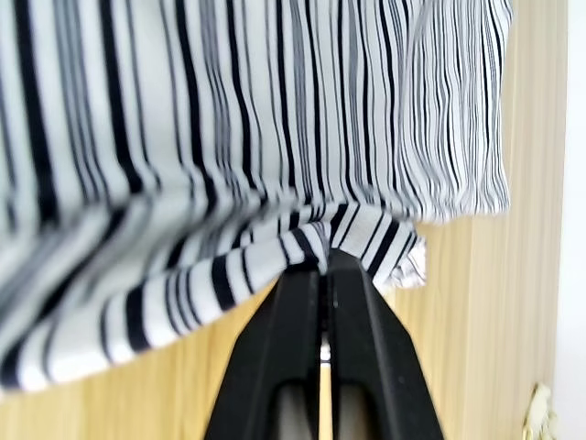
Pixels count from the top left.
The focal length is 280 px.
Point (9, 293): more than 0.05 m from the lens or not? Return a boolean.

true

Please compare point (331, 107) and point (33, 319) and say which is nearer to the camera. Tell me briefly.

The nearer one is point (33, 319).

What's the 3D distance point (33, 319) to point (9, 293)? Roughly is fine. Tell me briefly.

Looks like 0.01 m.

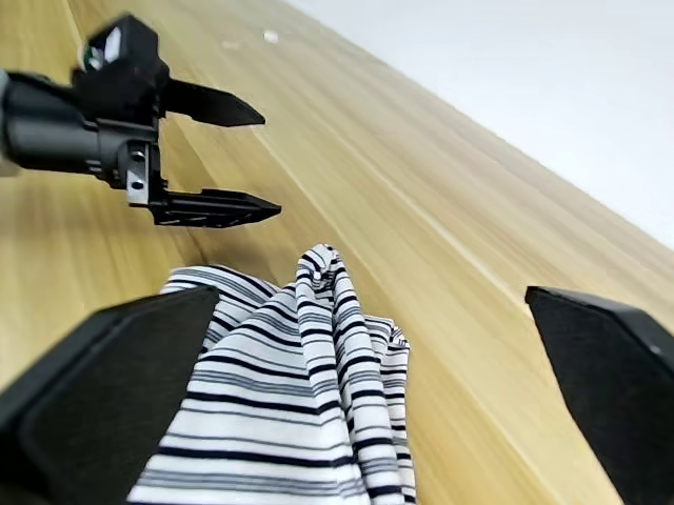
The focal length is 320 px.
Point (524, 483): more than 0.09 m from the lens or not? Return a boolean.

true

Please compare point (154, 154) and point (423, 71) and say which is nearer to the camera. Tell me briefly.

The nearer one is point (154, 154).

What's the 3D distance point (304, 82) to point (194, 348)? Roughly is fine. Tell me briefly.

Looks like 0.60 m.

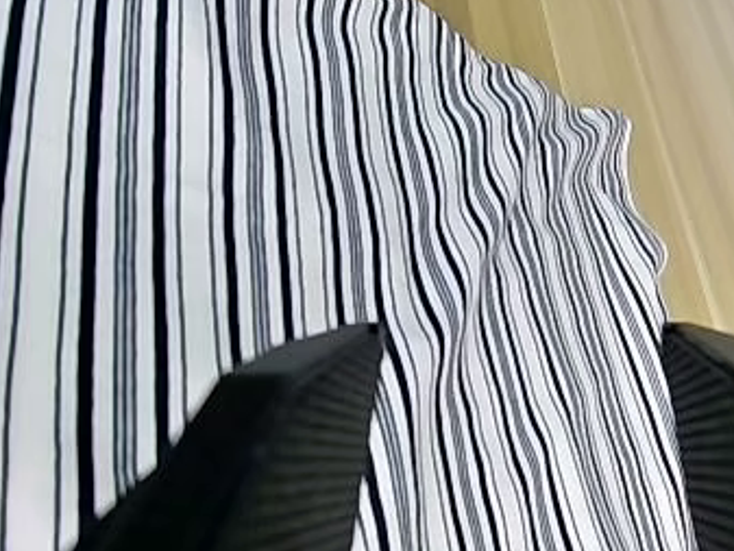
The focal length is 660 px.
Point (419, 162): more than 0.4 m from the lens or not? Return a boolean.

false

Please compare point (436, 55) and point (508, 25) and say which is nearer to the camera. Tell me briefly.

The nearer one is point (436, 55).

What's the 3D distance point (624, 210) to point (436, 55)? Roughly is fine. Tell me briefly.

Looks like 0.15 m.

